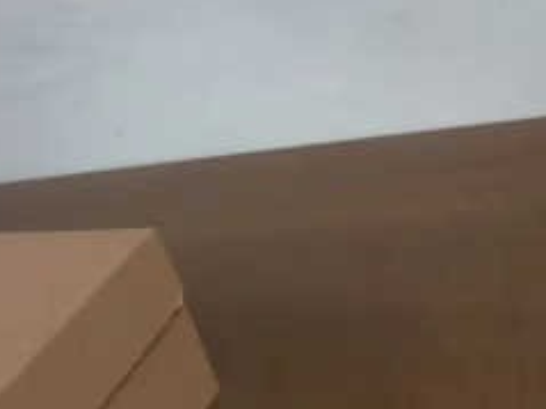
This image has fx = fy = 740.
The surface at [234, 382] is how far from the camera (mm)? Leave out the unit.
393
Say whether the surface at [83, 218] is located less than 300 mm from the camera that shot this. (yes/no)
no
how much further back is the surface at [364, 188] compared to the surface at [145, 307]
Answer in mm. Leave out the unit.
215
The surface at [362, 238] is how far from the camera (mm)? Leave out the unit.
487
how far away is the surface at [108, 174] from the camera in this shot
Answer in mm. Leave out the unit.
700
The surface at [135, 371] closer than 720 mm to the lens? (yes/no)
yes
